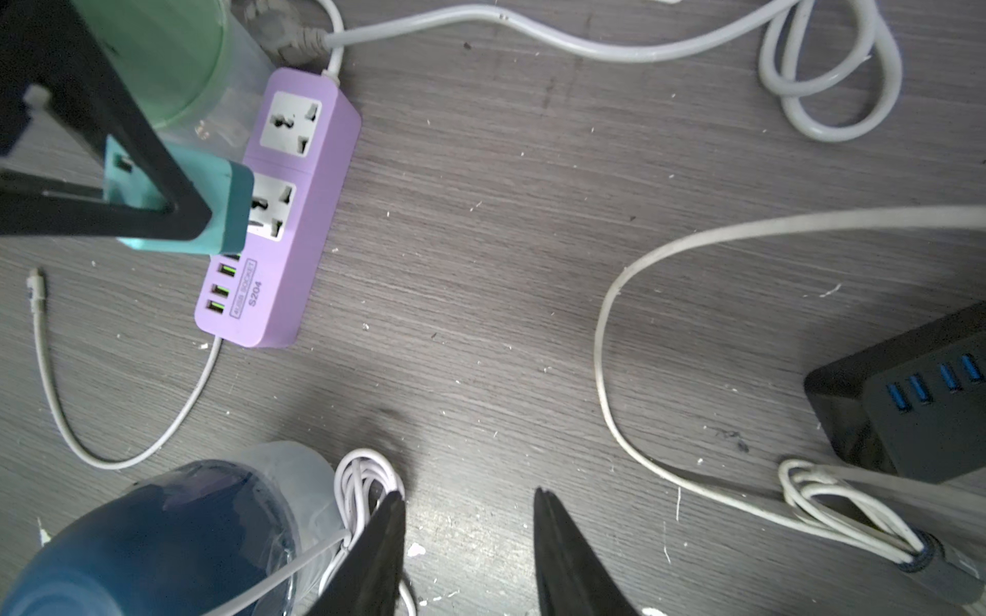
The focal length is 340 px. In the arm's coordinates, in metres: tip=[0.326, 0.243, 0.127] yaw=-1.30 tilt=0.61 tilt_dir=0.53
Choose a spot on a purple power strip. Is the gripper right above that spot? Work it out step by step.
Purple power strip: at (254, 285)
Where the gripper would land: (510, 426)
Error right in the image ≈ -0.147 m
Error up in the image ≈ 0.076 m
Image right, in the arm's axes = (cos(yaw), sin(yaw)) = (cos(-1.30), sin(-1.30)) = (0.267, -0.964)
Image up, in the arm's axes = (-sin(yaw), cos(yaw)) = (0.964, 0.267)
Move = error right × image right + error up × image up = -0.147 × (0.267, -0.964) + 0.076 × (0.964, 0.267) = (0.034, 0.162) m
Target = tip + move = (0.326, 0.243) + (0.034, 0.162) = (0.360, 0.405) m
Distance to move = √(0.034² + 0.162²) = 0.166 m
Lined up (within 0.02 m)? 0.166 ≥ 0.02, so no
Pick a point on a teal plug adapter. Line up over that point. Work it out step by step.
Teal plug adapter: at (221, 178)
Where the gripper would land: (510, 426)
Error right in the image ≈ -0.113 m
Error up in the image ≈ 0.107 m
Image right, in the arm's axes = (cos(yaw), sin(yaw)) = (cos(-1.30), sin(-1.30)) = (0.267, -0.964)
Image up, in the arm's axes = (-sin(yaw), cos(yaw)) = (0.964, 0.267)
Move = error right × image right + error up × image up = -0.113 × (0.267, -0.964) + 0.107 × (0.964, 0.267) = (0.073, 0.138) m
Target = tip + move = (0.326, 0.243) + (0.073, 0.138) = (0.399, 0.381) m
Distance to move = √(0.073² + 0.138²) = 0.156 m
Lined up before moving (within 0.02 m)? 0.156 ≥ 0.02, so no
